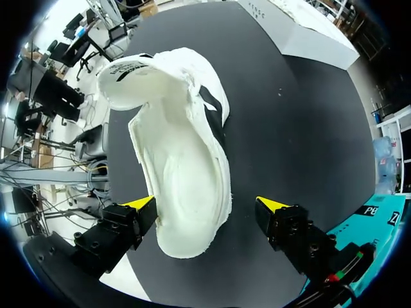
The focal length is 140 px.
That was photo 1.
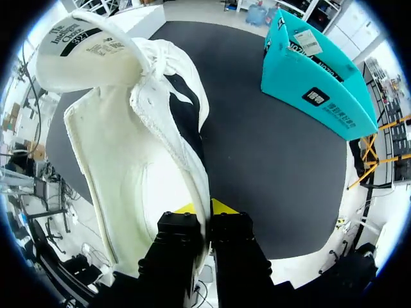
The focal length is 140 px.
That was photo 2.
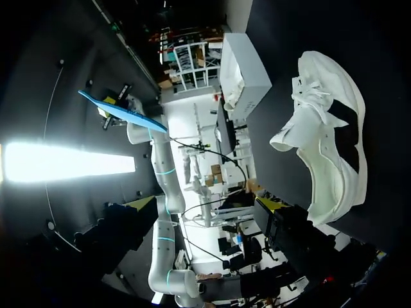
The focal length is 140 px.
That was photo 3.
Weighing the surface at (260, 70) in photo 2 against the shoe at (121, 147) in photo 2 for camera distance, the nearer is the shoe at (121, 147) in photo 2.
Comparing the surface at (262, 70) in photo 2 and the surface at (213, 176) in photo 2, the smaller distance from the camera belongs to the surface at (213, 176) in photo 2.
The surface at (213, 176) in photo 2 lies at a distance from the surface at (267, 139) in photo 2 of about 5.7 inches.
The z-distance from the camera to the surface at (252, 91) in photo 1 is 8.4 inches.
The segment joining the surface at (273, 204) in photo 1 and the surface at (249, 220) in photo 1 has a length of 4.7 inches.
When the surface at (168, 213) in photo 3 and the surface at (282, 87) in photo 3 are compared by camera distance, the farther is the surface at (168, 213) in photo 3.
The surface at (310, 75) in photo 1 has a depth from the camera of 8.1 inches.
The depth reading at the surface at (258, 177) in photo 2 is 10.7 inches.
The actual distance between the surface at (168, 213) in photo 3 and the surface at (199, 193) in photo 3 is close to 42.1 inches.
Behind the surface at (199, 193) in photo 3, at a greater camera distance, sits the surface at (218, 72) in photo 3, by 107.5 inches.
